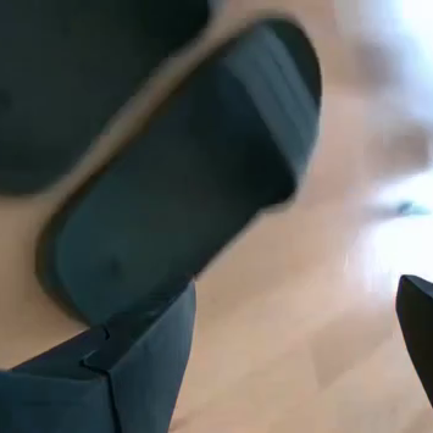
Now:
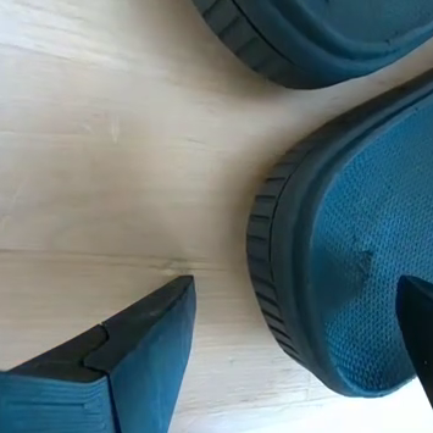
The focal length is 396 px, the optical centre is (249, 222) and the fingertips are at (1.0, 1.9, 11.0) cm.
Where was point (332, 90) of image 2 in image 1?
[54, 190]
